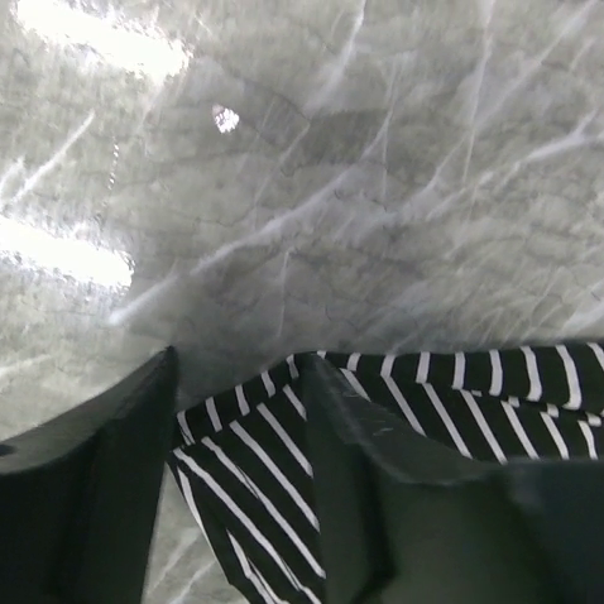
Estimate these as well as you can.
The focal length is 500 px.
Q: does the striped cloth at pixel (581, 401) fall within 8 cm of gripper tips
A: nope
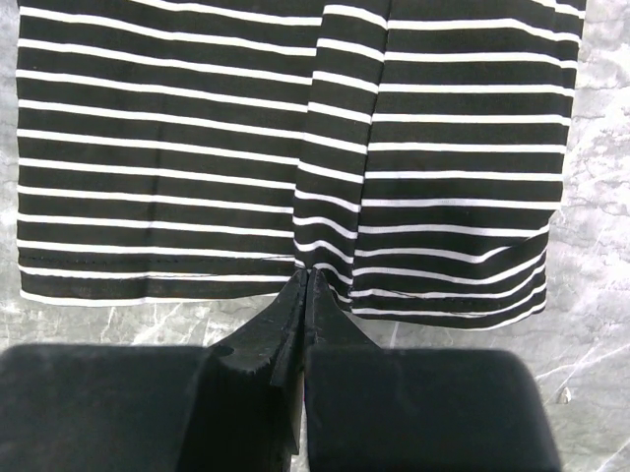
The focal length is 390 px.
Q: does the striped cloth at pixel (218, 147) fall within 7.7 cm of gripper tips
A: yep
